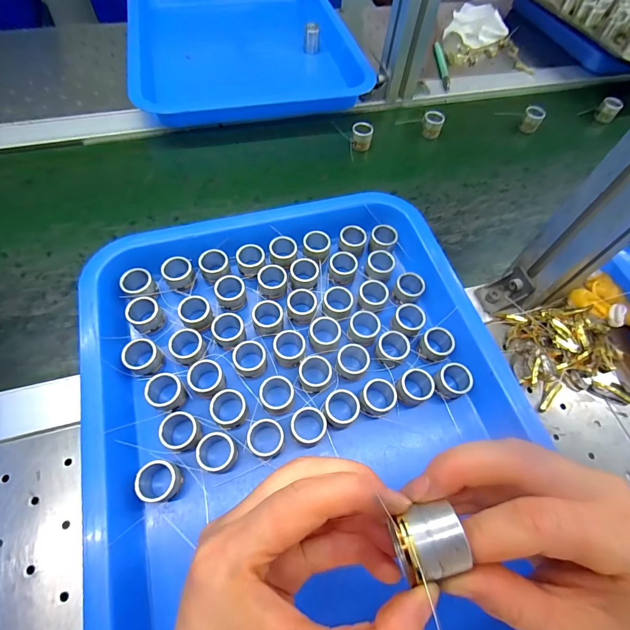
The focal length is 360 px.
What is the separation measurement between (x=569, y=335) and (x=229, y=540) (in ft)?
1.040

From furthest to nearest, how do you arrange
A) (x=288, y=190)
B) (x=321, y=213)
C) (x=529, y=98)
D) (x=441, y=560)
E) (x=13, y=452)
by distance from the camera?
(x=529, y=98)
(x=288, y=190)
(x=321, y=213)
(x=13, y=452)
(x=441, y=560)

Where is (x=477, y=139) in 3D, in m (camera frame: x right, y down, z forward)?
(0.216, -0.234, 0.475)

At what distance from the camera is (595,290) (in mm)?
331

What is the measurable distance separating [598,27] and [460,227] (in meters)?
0.454

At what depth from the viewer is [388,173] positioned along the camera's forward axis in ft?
1.393

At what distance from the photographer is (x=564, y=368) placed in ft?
0.988

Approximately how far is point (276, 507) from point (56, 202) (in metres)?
0.387

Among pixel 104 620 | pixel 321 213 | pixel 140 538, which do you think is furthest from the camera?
pixel 321 213

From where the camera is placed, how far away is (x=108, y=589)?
0.195 metres

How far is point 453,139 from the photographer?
0.470m

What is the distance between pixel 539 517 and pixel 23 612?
0.941ft

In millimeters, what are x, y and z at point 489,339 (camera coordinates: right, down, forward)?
(137, 19, 280)

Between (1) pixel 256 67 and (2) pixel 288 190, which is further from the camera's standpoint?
(1) pixel 256 67

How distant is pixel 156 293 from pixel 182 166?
180mm

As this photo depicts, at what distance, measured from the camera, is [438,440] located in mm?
272

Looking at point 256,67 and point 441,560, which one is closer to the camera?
point 441,560

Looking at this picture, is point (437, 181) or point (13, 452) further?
point (437, 181)

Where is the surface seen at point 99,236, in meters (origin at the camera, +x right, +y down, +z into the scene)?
(-0.214, -0.078, 0.354)

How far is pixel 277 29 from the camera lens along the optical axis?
567 mm

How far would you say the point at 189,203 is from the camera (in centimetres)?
38.2

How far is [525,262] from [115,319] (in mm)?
347

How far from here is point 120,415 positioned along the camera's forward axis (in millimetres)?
251
